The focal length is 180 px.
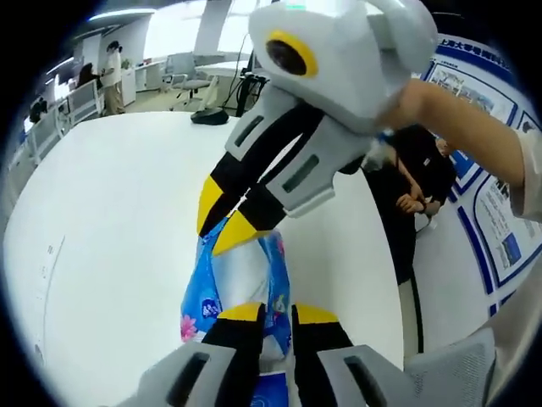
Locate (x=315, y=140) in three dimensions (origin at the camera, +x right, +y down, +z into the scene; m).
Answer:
(0.020, -0.044, 0.090)

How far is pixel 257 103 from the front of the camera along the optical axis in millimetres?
103

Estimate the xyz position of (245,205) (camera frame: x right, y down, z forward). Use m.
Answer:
(-0.021, -0.009, 0.109)

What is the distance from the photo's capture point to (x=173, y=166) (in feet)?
0.863

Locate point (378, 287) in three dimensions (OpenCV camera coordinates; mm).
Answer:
(150, 101, 228)

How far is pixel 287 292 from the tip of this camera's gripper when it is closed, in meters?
0.022

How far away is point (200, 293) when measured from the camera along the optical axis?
122mm

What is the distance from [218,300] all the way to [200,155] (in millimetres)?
273

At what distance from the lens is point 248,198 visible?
108 mm

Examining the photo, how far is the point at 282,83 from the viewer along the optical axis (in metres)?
0.080

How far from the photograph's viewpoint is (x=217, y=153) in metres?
0.310

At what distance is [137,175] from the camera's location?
0.231m

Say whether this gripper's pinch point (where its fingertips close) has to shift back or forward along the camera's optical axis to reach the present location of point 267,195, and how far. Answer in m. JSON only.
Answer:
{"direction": "back", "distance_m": 0.020}

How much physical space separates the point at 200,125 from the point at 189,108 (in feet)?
7.472

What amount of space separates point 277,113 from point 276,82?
0.021 metres

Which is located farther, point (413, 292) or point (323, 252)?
point (413, 292)

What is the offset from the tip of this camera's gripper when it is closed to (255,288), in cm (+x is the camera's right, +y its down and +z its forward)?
(-1.6, 0.3, 0.7)

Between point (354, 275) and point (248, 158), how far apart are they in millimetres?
212

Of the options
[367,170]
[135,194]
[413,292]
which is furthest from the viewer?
[413,292]

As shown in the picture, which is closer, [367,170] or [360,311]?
[360,311]

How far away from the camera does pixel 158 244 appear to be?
0.183m

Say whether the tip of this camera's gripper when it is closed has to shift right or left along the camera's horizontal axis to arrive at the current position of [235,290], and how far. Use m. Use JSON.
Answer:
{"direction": "left", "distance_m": 0.031}

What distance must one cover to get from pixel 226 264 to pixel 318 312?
80 millimetres

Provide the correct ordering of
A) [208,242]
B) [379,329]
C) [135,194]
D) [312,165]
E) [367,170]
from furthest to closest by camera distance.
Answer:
[367,170]
[135,194]
[379,329]
[208,242]
[312,165]

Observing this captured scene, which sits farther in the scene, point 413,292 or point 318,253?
point 413,292

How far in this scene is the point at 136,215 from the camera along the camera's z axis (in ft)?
0.634

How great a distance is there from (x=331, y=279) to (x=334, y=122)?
0.192 meters
